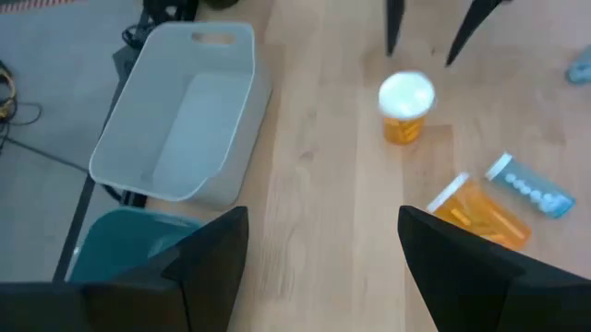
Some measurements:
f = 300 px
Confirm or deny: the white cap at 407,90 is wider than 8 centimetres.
No.
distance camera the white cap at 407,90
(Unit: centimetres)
Approximately 25.4 centimetres.
